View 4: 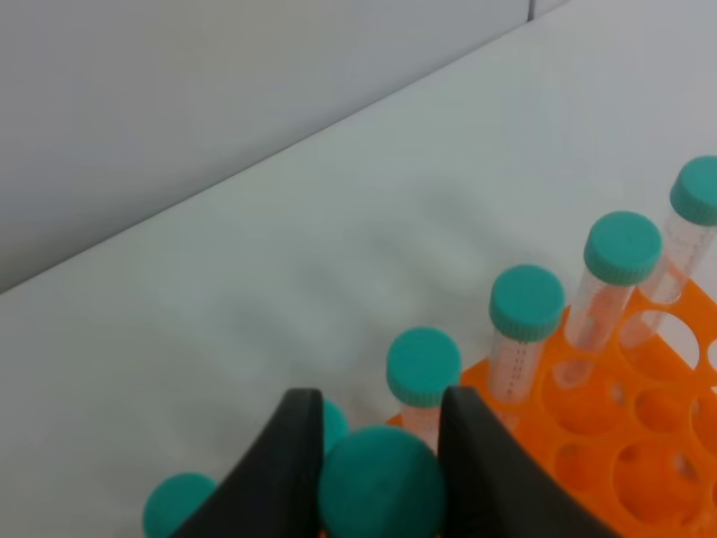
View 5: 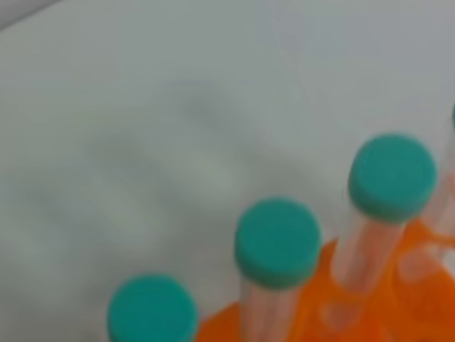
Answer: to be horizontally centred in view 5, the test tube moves right.
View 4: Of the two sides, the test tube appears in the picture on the right.
